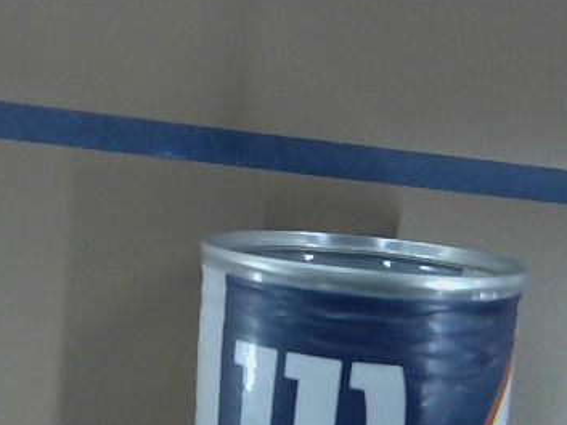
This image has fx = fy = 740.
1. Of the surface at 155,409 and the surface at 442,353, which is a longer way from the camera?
surface at 155,409
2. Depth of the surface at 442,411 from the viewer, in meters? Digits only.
0.173
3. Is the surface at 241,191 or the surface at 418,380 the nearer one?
surface at 418,380
